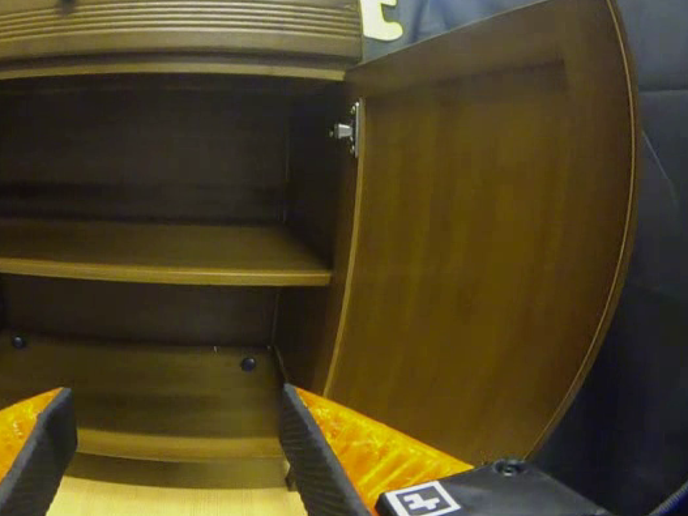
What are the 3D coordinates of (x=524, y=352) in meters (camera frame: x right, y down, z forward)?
(0.096, 0.053, 0.196)

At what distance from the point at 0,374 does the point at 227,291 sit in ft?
1.432

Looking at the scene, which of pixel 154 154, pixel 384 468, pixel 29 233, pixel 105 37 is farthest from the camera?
pixel 154 154

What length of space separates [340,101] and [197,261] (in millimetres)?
238

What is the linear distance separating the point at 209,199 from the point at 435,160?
513mm

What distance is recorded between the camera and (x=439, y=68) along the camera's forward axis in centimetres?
24.1

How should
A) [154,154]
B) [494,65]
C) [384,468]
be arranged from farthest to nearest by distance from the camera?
[154,154] > [494,65] > [384,468]

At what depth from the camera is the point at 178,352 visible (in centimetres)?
71.4

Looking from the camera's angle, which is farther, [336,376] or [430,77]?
[336,376]

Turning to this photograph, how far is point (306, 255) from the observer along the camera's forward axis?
1.607ft

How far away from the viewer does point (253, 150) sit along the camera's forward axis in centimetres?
68.6

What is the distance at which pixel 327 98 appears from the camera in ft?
1.462

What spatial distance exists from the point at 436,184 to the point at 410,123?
5.8 cm

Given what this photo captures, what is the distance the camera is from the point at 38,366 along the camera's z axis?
536 mm

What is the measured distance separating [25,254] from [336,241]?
0.329m

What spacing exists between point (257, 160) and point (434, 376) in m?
0.549

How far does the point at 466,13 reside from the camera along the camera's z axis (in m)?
1.044

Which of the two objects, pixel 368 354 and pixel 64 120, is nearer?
pixel 368 354

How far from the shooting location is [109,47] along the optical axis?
0.905ft

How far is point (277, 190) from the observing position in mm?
720

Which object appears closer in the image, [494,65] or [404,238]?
[494,65]

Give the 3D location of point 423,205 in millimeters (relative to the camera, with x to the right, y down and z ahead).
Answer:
(56, -38, 285)

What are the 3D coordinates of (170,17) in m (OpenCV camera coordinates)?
(-0.133, -0.241, 0.287)
